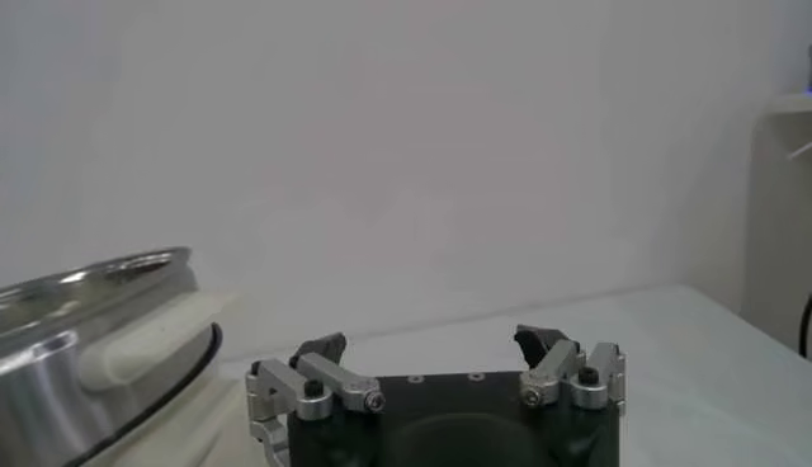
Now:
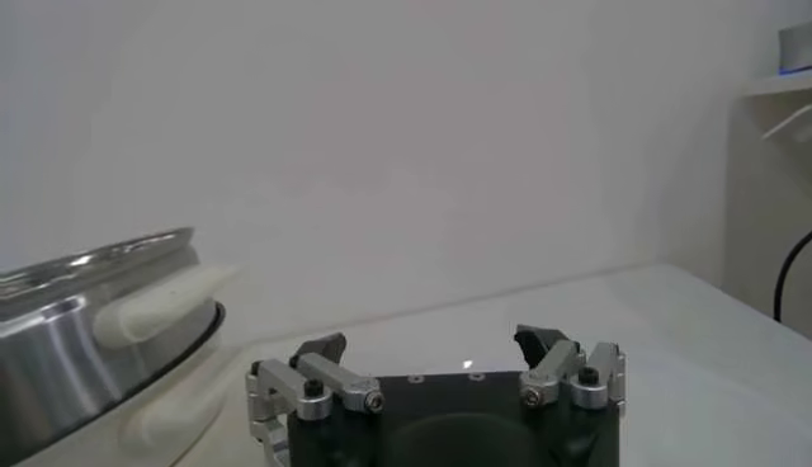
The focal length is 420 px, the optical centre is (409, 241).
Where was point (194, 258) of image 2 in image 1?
[192, 282]
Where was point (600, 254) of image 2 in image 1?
[613, 274]
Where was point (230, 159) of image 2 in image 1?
[237, 171]
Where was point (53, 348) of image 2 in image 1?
[41, 388]
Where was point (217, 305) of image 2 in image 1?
[214, 328]
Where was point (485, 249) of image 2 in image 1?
[494, 266]
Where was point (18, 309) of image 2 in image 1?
[7, 348]
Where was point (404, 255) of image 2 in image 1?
[411, 271]
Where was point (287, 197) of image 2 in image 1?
[294, 210]
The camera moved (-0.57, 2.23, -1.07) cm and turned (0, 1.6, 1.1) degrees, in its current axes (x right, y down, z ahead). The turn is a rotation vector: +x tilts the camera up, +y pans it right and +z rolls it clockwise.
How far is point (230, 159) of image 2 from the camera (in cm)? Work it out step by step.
Same point in image 1: (237, 171)
Lens distortion: small
Corrected for the turn = (237, 171) rotated by (0, -1.6, -1.1) degrees = (222, 174)
Disparity in y = 174 - 159 = 15 px
Pixels from centre = 174 - 241 = -67 px
Depth = (focal length * move down - pixels from centre * move ahead) / disparity = (420 * 2.23 - (-67) * (-1.07)) / 15 = (936.6 - 71.69) / 15 = 864.91 / 15 = 57.7 cm
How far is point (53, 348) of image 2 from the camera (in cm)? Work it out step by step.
Same point in image 1: (41, 388)
Lens distortion: small
Corrected for the turn = (41, 388) rotated by (0, -1.6, -1.1) degrees = (23, 399)
Disparity in y = 399 - 348 = 51 px
Pixels from centre = 399 - 241 = 158 px
Depth = (focal length * move down - pixels from centre * move ahead) / disparity = (420 * 2.23 - 158 * (-1.07)) / 51 = (936.6 - (-169.06)) / 51 = 1105.66 / 51 = 21.7 cm
